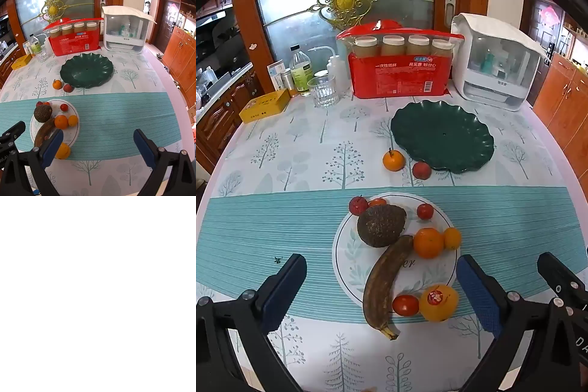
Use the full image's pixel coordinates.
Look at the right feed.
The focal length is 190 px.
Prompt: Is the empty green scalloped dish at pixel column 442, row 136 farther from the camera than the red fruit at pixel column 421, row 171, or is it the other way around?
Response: empty green scalloped dish

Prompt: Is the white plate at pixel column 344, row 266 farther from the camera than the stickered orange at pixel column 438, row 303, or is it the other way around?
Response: white plate

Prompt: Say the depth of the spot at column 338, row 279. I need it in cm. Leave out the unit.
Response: 25.5

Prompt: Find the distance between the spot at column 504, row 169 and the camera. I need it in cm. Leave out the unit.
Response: 37.0

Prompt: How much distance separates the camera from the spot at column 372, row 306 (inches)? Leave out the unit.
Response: 8.2

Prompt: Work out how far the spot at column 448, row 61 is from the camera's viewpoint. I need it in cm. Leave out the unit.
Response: 40.4

